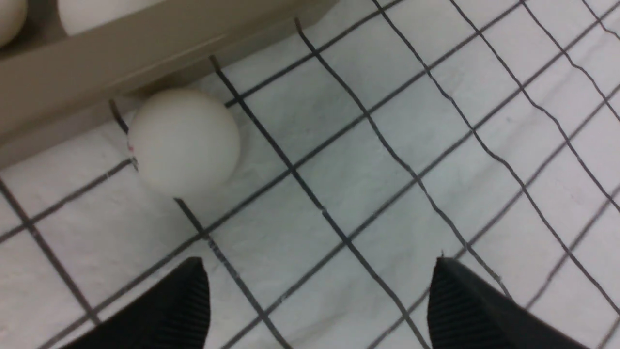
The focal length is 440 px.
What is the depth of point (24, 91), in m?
0.087
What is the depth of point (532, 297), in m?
0.215
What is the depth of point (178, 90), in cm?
16.6
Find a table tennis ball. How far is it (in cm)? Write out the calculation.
Location: (184, 131)
Edges: (167, 90), (201, 191)
Span in the image = sqrt((201 - 167)^2 + (191 - 90)^2) = 107 px
True span ≈ 4.0 cm
Distance from the camera = focal length * true span / span in the image = 440 * 4.0 / 107 = 16.4 cm
